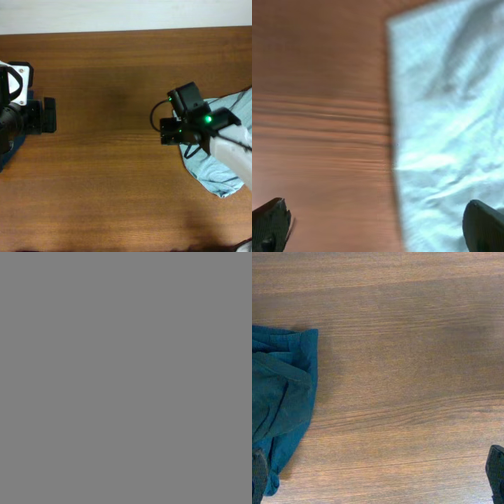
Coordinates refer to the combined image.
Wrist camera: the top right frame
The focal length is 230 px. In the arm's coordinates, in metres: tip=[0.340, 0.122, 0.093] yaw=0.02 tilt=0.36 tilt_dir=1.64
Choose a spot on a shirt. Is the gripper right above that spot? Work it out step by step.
Shirt: at (490, 112)
Where the gripper would land: (378, 158)
Offset right in the image ~ 0.096 m
Offset up in the image ~ 0.040 m
Image right, in the arm's axes = (cos(yaw), sin(yaw)) = (cos(0.02), sin(0.02)) = (1.000, 0.020)
Image up, in the arm's axes = (-sin(yaw), cos(yaw)) = (-0.020, 1.000)
Move = offset right * image right + offset up * image up = 0.096 * (1.000, 0.020) + 0.040 * (-0.020, 1.000) = (0.095, 0.042) m
Goal = tip + move = (0.340, 0.122) + (0.095, 0.042) = (0.435, 0.164) m
Distance to move = sqrt(0.095**2 + 0.042**2) = 0.104 m
Lined up (within 0.02 m)? 0.104 >= 0.02, so no
